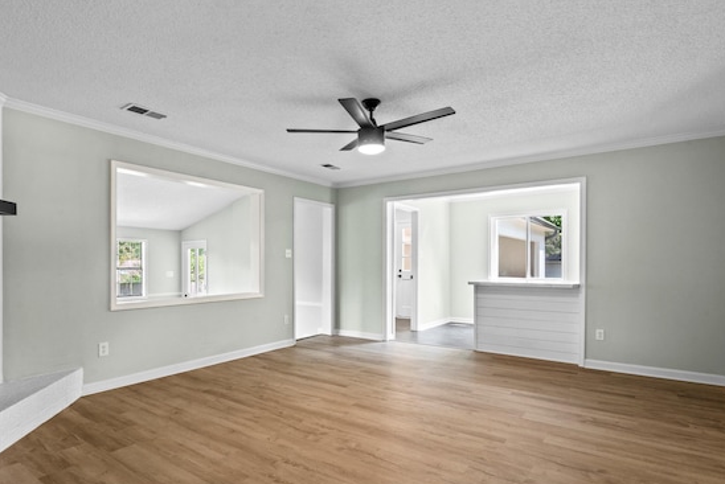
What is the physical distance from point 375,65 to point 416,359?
144 inches

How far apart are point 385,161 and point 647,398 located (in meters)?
3.70

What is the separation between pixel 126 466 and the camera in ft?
7.87

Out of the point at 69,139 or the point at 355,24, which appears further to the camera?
the point at 69,139

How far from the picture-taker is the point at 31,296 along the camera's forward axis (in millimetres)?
3368

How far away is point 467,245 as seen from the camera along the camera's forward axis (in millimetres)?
8510

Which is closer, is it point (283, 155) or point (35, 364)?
point (35, 364)

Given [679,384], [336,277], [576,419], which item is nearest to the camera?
[576,419]

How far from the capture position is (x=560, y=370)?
15.9ft

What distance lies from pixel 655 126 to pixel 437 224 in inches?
167

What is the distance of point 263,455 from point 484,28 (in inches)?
113

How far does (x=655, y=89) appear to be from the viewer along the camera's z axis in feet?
11.1

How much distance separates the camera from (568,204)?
760 cm

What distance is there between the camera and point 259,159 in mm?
5339

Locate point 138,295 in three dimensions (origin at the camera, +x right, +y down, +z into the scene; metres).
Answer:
(-5.19, 1.24, 9.49)

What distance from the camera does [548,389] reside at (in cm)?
414

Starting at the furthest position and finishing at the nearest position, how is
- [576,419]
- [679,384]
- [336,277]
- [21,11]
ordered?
[336,277] > [679,384] > [576,419] > [21,11]

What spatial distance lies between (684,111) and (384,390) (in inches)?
142

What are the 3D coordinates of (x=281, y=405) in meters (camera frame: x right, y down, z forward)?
(-0.70, 1.39, 3.53)

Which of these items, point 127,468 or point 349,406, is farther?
point 349,406

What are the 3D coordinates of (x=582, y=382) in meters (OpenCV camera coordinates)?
(2.22, 1.43, 4.39)

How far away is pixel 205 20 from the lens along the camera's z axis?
7.59ft

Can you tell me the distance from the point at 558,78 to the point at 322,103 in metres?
1.77
